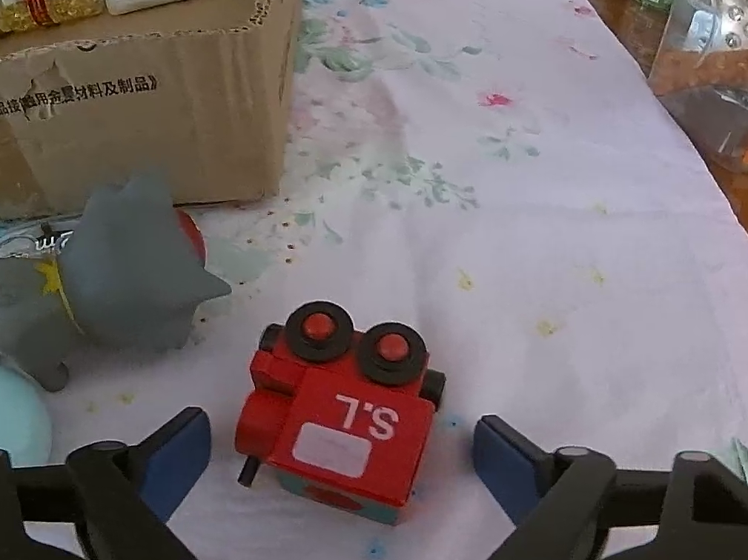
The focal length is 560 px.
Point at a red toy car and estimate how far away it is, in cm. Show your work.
Pixel: (342, 405)
Edge pixels: (254, 385), (429, 432)
Size in the image = sqrt((429 - 254)^2 + (432 - 385)^2) = 181 px
Real size ≈ 4.4 cm
Distance = focal length * real size / size in the image = 560 * 4.4 / 181 = 13.6 cm
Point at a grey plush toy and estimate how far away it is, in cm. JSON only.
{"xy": [128, 281], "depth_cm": 15.1}
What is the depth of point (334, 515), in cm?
14.5
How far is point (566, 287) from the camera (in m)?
0.19
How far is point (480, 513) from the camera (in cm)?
14.5
